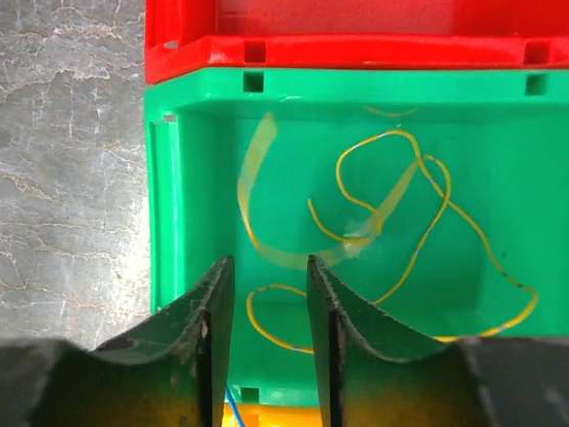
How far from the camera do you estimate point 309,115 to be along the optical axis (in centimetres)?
18.4

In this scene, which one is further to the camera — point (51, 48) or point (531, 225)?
point (51, 48)

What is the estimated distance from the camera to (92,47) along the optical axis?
8.25 inches

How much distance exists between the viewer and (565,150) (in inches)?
5.78

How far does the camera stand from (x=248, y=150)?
209 mm

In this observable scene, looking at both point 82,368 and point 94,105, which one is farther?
point 94,105

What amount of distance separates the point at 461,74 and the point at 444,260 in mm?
112

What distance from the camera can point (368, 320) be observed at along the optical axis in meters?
0.089

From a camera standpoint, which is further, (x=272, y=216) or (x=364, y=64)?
(x=272, y=216)

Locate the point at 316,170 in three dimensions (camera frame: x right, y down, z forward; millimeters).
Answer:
(17, -22, 208)

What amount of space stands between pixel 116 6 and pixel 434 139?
0.176m

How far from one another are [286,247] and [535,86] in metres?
0.131

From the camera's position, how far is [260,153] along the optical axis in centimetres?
20.9

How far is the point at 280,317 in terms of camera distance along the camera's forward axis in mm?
204

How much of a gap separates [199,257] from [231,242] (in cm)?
3.1

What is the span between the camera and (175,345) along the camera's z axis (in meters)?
0.076

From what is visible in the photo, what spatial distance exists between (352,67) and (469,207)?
113mm

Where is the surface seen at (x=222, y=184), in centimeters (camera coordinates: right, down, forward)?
(-3.2, -1.5, 20.7)

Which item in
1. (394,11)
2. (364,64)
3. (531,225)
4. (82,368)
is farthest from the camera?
(394,11)

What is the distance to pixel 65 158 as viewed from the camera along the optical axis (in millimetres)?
219

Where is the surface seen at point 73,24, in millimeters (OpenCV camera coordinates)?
(-111, -100, 208)

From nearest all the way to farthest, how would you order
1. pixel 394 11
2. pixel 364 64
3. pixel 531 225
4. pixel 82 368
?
1. pixel 82 368
2. pixel 364 64
3. pixel 531 225
4. pixel 394 11

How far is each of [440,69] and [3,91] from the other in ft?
0.729
